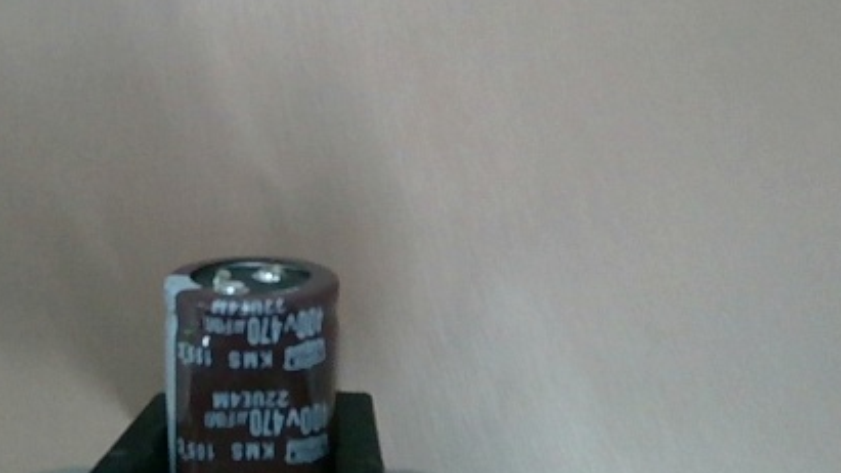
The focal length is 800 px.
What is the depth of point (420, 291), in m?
0.172
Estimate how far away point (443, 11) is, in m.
0.167
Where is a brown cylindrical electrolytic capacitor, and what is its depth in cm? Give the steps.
Location: (254, 404)
Edge pixels: (168, 453), (330, 453)
Size in the image = 330 - 168 = 162 px
True size ≈ 2.6 cm
Depth = focal length × true size / size in the image = 800 × 2.6 / 162 = 12.8 cm
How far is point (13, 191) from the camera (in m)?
0.168
